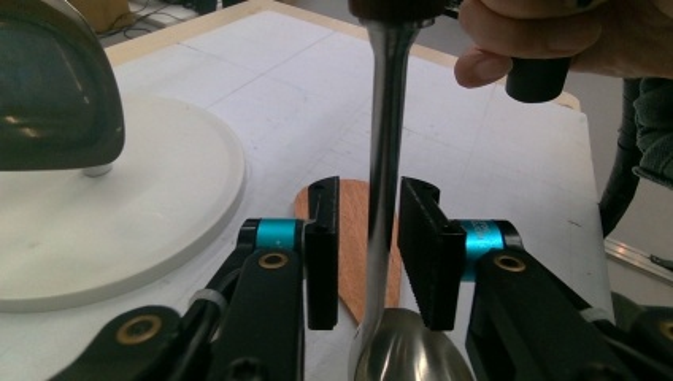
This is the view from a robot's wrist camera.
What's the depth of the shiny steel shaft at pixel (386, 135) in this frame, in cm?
7.4 cm
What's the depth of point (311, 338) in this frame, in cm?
19.4 cm
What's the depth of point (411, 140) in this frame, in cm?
35.1 cm
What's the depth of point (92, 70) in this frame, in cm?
16.2 cm
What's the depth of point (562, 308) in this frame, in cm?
5.7 cm
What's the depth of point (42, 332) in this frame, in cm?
17.8 cm
